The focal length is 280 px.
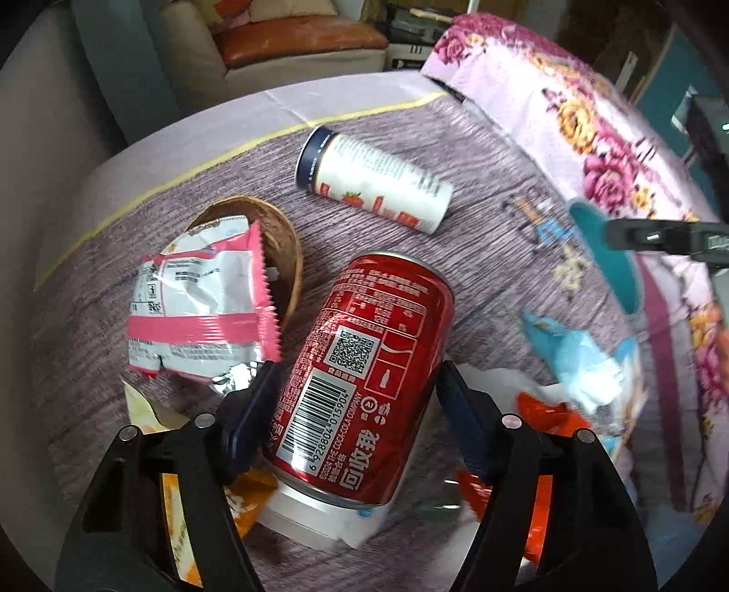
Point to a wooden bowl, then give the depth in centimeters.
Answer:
(286, 241), 15.7 centimeters

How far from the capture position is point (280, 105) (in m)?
0.28

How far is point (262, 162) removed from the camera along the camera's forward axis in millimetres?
233

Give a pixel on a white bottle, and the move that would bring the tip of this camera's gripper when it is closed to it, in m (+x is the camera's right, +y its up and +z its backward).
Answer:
(374, 181), offset (0.012, 0.113, -0.049)

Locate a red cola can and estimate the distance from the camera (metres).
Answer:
(364, 364), 0.092 metres

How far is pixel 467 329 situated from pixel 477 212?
11.5cm

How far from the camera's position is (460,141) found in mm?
275

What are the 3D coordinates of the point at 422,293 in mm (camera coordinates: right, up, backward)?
(25, 1, -105)

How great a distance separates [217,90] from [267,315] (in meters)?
1.01

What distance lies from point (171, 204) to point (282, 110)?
17.1 centimetres

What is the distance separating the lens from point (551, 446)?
0.205ft

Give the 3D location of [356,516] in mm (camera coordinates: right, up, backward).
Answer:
(0, -116, -114)

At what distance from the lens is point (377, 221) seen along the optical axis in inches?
8.42

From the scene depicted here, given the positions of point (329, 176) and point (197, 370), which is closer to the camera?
point (197, 370)

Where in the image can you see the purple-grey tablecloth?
[410, 127]

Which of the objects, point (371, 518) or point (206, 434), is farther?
point (371, 518)

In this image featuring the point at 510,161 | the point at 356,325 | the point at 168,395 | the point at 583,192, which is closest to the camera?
the point at 356,325

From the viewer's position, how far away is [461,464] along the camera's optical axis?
147 millimetres

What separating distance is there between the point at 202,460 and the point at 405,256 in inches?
3.96

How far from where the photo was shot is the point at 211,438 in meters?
0.07

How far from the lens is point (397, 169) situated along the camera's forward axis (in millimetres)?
180

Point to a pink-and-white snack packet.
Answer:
(200, 310)

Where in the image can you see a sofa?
(296, 41)
